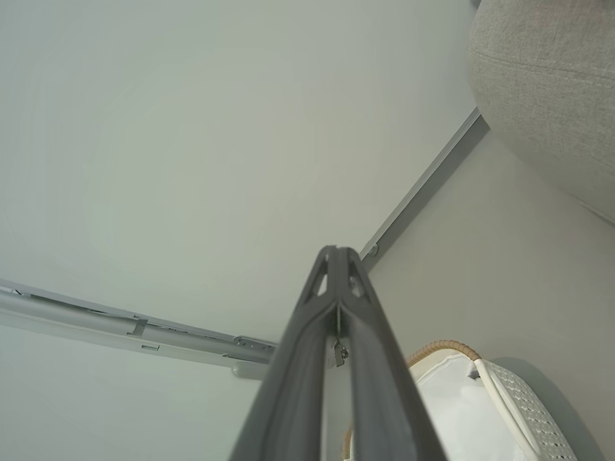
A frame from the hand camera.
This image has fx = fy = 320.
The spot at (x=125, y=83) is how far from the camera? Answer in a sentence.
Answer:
The range from the camera to the spot at (x=125, y=83) is 524 millimeters.
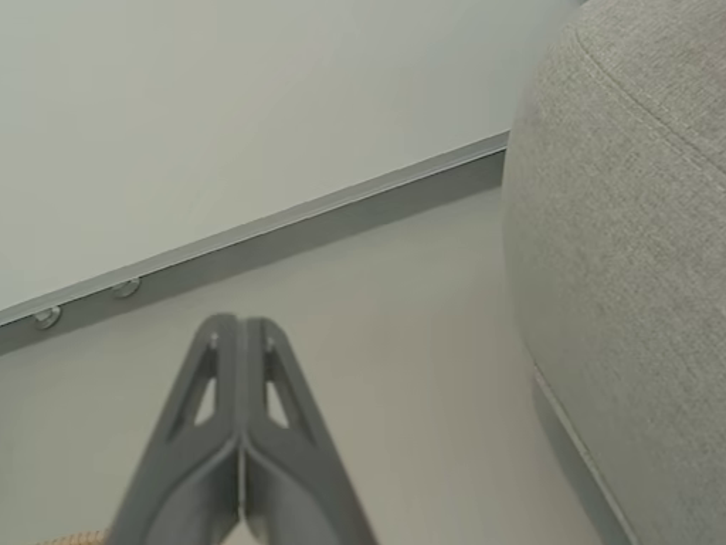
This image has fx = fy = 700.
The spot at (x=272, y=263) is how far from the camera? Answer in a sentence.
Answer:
The range from the camera to the spot at (x=272, y=263) is 788 millimeters.
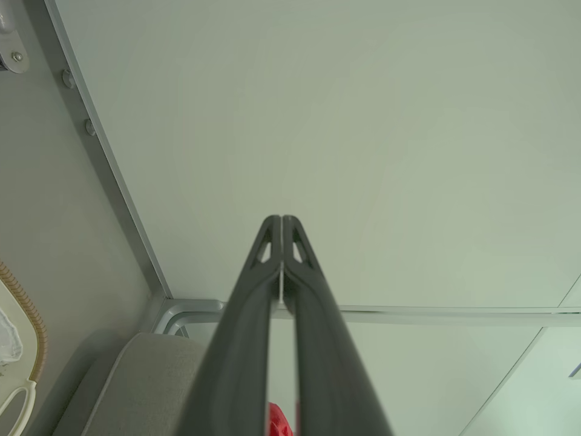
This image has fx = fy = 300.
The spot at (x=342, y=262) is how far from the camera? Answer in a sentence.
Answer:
The range from the camera to the spot at (x=342, y=262) is 767 millimeters.
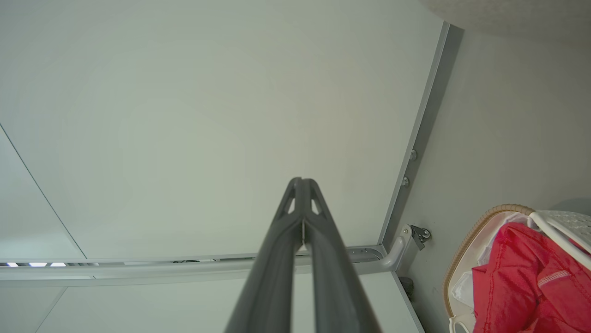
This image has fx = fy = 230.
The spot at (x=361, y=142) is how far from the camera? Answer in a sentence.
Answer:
The range from the camera to the spot at (x=361, y=142) is 687 millimeters.
